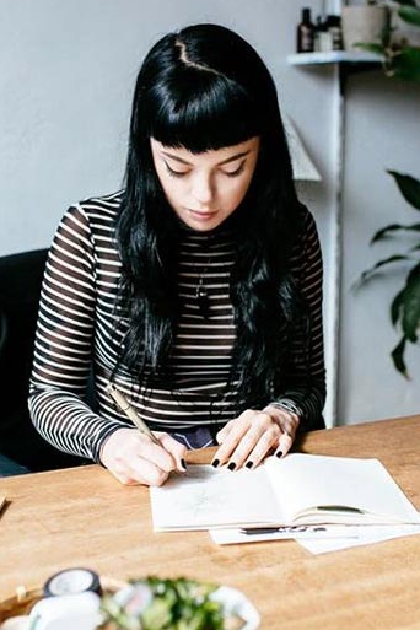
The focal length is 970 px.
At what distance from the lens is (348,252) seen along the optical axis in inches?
118

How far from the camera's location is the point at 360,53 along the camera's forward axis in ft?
8.76

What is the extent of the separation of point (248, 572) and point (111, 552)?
15cm

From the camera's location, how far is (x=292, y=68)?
2793 mm

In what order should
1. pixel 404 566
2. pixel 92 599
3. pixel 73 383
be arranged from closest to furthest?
pixel 92 599 → pixel 404 566 → pixel 73 383

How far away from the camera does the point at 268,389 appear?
1.63 m

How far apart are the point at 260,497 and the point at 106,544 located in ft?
0.72

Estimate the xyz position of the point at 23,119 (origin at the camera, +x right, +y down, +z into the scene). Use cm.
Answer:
(-47, -49, 243)

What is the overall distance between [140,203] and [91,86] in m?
1.04

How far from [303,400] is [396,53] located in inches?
55.9

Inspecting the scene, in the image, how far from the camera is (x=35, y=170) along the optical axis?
247 centimetres

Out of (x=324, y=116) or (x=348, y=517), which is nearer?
(x=348, y=517)

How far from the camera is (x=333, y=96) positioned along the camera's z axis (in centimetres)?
288

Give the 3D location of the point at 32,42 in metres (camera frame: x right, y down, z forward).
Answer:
(-0.44, -0.68, 2.40)

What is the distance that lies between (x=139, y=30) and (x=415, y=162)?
3.35ft

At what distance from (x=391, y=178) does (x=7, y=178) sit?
1228 millimetres

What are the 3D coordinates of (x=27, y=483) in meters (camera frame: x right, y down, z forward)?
(-0.24, 0.22, 1.28)

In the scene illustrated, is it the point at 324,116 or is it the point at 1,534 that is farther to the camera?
the point at 324,116

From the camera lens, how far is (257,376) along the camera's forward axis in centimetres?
162

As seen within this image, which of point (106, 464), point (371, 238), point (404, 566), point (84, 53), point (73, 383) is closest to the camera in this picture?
point (404, 566)

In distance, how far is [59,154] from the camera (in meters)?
2.49

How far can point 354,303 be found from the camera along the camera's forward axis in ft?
10.0
